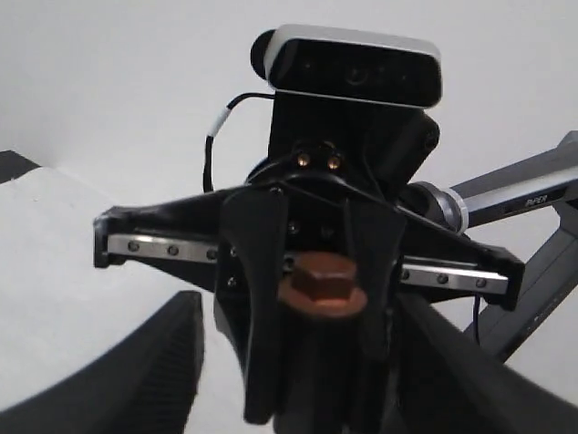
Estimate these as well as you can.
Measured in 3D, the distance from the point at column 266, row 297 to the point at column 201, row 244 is 7 centimeters.
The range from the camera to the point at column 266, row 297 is 11 centimeters.
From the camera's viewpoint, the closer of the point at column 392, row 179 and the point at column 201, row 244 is the point at column 201, row 244.
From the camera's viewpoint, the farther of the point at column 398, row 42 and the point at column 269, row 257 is the point at column 398, row 42.
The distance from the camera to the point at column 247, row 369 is 10 centimeters.
